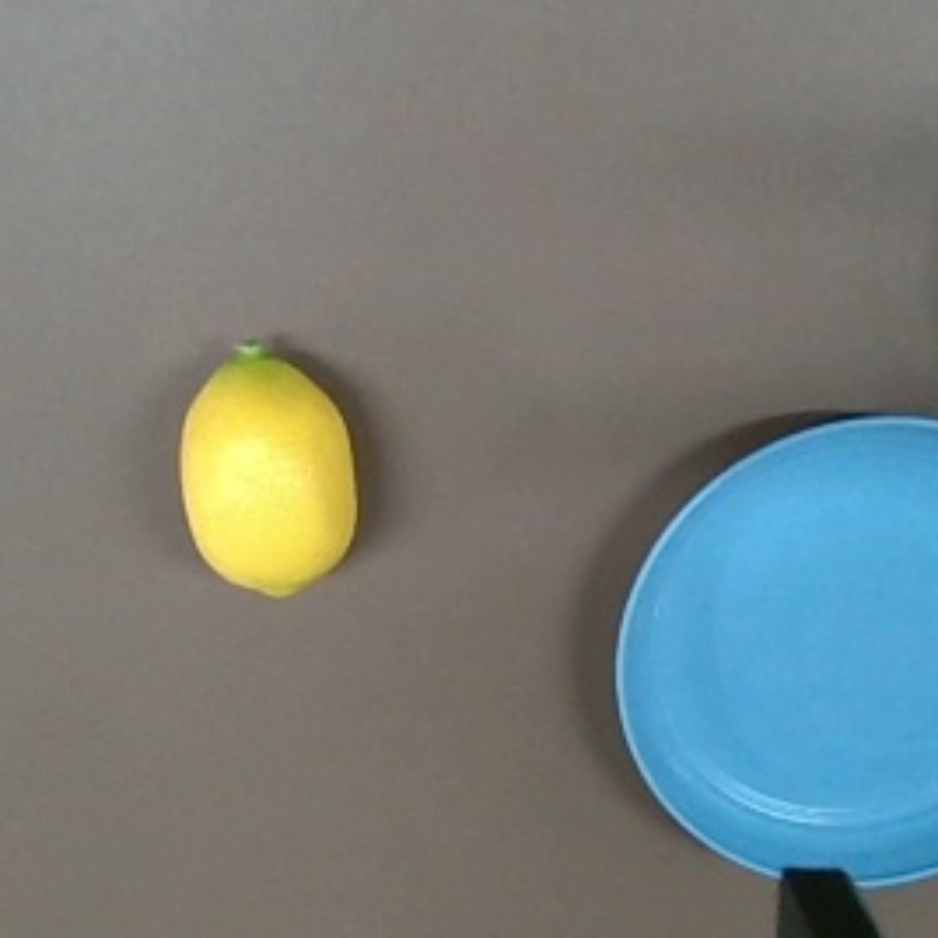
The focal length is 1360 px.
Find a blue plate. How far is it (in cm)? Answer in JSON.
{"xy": [869, 642], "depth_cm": 54.5}
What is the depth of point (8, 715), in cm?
55.5
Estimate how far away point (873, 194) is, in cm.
50.5
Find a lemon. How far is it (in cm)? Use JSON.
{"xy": [264, 432], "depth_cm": 46.9}
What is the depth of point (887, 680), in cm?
54.9
